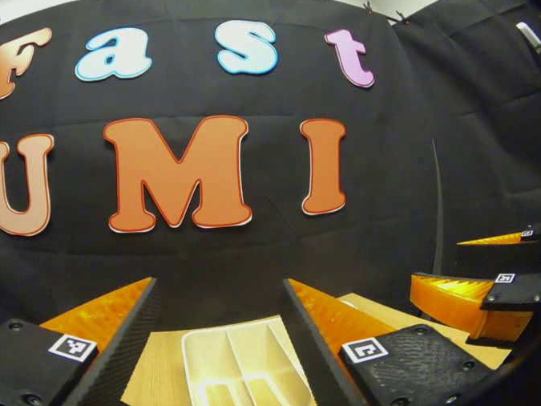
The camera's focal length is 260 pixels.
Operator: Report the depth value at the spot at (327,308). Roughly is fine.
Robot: It's roughly 11 centimeters from the lens.
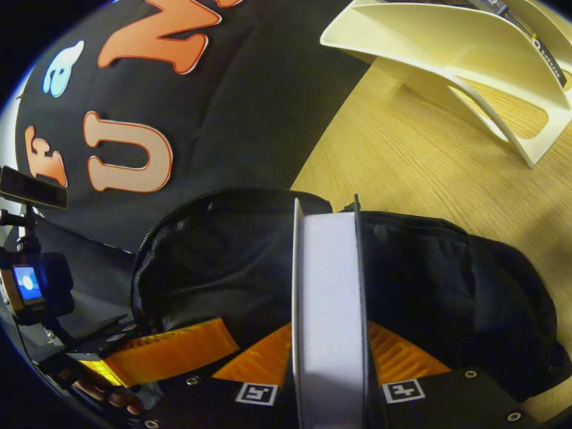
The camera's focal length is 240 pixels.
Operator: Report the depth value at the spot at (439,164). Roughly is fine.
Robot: It's roughly 23 centimeters from the lens.
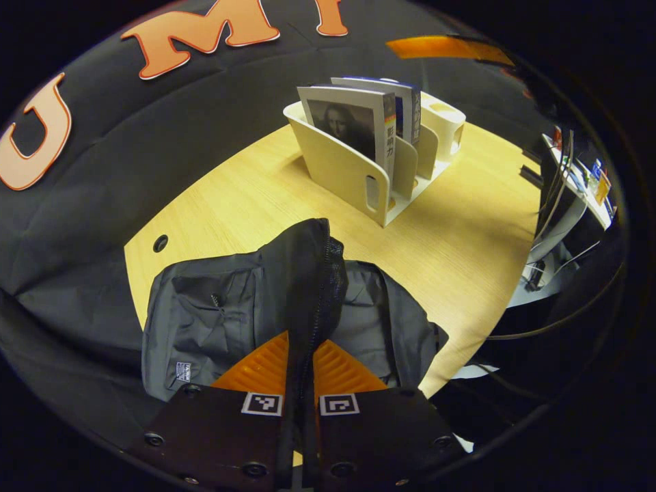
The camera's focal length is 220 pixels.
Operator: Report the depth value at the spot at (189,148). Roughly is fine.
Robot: It's roughly 42 centimeters from the lens.
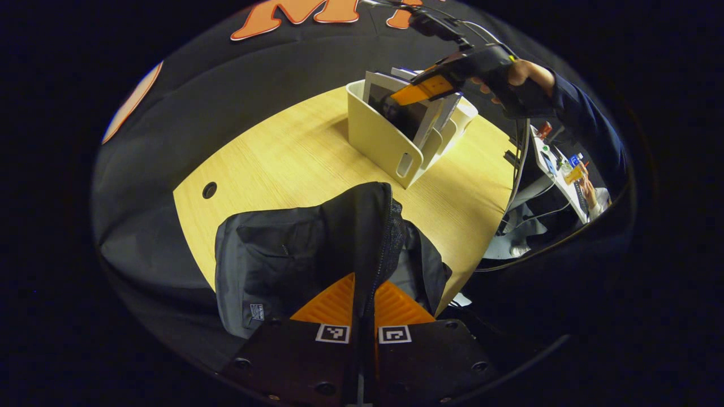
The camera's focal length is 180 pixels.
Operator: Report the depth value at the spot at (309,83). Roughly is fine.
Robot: It's roughly 43 centimeters from the lens.
